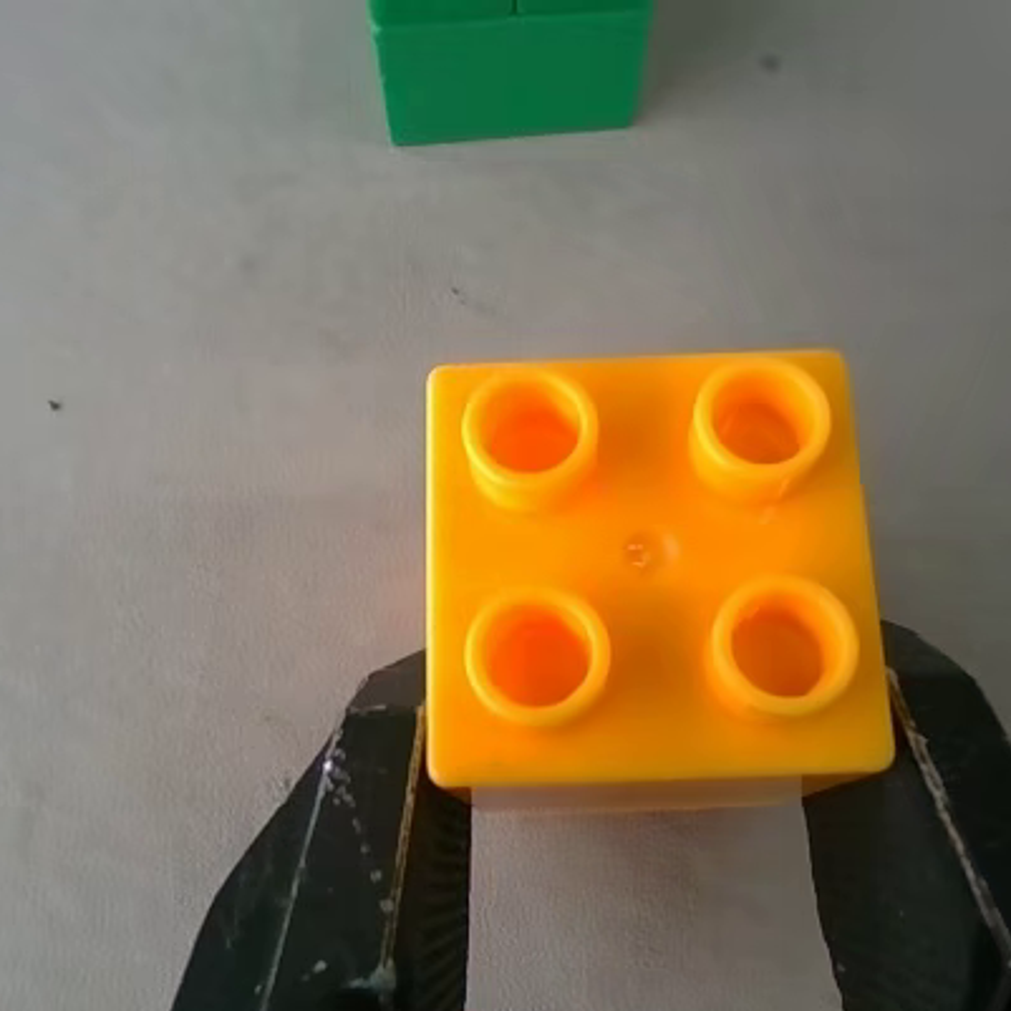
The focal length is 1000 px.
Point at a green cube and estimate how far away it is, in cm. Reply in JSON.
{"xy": [508, 69], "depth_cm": 12.9}
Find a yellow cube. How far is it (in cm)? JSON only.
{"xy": [651, 573], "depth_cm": 7.3}
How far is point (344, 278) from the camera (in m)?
0.133
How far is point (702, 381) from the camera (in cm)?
7.5
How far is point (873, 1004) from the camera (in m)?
0.078
